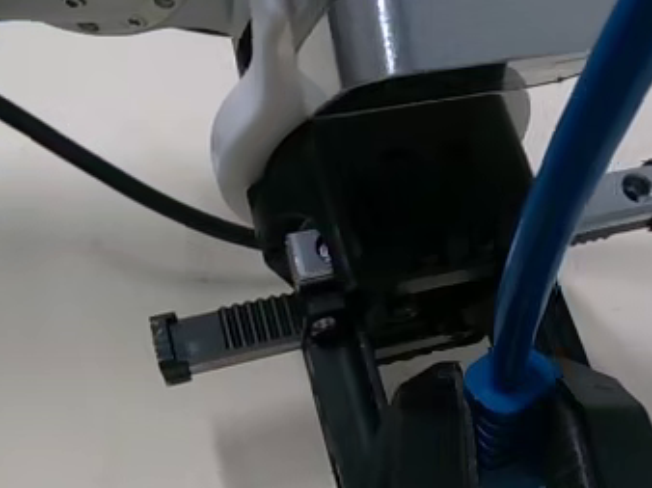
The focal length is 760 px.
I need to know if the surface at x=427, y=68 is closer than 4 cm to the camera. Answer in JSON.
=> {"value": false}
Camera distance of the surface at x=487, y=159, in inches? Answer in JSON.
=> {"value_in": 5.2}
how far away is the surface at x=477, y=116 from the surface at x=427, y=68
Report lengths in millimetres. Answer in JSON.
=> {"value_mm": 55}
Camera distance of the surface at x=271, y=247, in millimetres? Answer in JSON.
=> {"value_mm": 149}
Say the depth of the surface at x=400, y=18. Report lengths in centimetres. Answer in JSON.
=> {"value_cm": 8.1}
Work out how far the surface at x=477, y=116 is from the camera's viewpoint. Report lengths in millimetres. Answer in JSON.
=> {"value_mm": 134}
